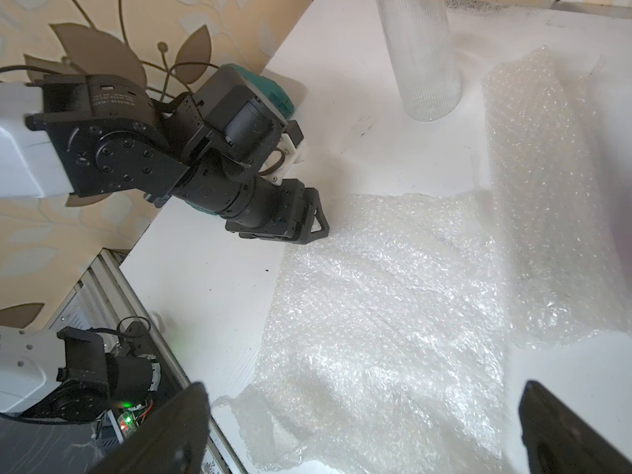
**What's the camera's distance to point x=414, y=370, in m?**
Approximately 0.331 m

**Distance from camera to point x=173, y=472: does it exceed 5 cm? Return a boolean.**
True

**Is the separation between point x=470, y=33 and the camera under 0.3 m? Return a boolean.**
False

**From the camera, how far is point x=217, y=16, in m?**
Approximately 0.646 m

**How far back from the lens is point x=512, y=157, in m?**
Approximately 0.300 m

